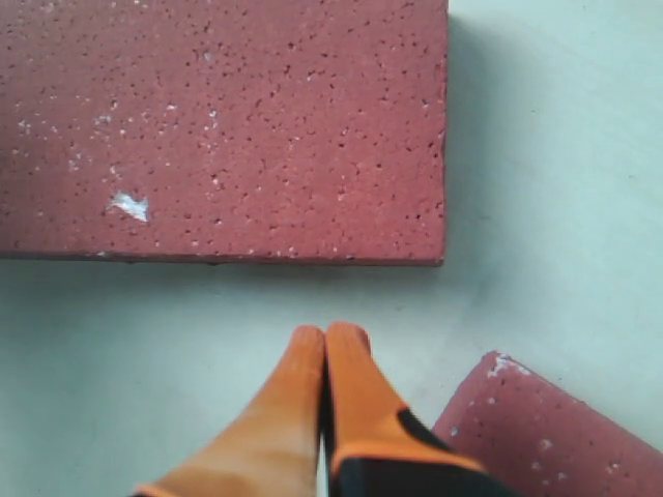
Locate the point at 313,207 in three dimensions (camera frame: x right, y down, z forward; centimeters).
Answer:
(-0.6, -0.7, 18.7)

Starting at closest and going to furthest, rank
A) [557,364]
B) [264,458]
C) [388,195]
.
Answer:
[264,458], [388,195], [557,364]

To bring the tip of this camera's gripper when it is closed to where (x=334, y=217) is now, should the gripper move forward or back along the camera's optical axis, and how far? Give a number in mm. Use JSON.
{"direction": "forward", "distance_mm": 65}

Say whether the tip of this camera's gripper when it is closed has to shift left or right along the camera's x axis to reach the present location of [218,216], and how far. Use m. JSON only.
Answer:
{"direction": "left", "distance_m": 0.042}

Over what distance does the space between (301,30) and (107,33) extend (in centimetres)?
8.5

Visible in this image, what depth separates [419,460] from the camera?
0.067m

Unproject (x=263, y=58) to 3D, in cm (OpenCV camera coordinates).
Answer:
(-2.6, -6.6, 20.1)

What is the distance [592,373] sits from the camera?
204 mm

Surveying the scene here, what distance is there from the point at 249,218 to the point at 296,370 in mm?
106

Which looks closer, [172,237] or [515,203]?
[172,237]

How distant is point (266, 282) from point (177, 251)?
2.12 inches

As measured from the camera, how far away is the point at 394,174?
18.3 centimetres

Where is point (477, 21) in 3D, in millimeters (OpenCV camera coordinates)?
(67, -94, 234)

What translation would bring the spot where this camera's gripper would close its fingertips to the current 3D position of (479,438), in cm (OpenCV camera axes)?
(4.8, 3.5, 4.3)

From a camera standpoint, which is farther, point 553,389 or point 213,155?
point 213,155

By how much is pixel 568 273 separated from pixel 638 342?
0.036 m

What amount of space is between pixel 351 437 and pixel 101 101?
0.189 m

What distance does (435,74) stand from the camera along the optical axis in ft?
0.607

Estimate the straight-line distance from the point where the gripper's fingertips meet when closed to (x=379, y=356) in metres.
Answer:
0.107

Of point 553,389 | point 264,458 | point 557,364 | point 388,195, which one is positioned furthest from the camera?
point 557,364

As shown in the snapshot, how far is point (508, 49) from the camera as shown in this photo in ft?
0.751

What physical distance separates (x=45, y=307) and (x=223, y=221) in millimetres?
131

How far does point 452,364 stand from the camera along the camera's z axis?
0.706 ft

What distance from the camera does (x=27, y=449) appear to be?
0.822 feet

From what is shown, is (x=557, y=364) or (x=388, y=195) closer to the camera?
(x=388, y=195)

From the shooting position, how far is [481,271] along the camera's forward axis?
0.218 m

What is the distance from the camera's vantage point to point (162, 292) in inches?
9.77
